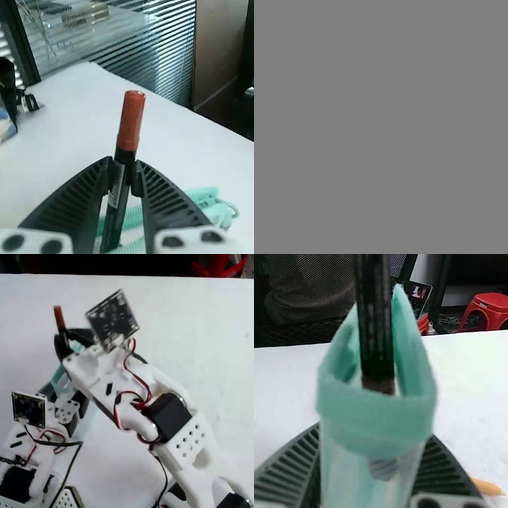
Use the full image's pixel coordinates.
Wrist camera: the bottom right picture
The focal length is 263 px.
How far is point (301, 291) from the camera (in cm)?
90.8
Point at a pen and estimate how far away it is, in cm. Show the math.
Position in the image: (373, 317)
Edge pixels: (358, 312), (390, 311)
Apparent span = √((390 - 358)² + (312 - 311)²) = 32 px
Real span ≈ 1.0 cm
Depth = focal length · real span / apparent span = 263 · 1.0 / 32 = 8.2 cm
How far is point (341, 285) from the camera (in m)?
0.92
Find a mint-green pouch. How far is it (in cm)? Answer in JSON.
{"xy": [376, 405], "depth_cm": 6.9}
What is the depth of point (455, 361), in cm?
48.8
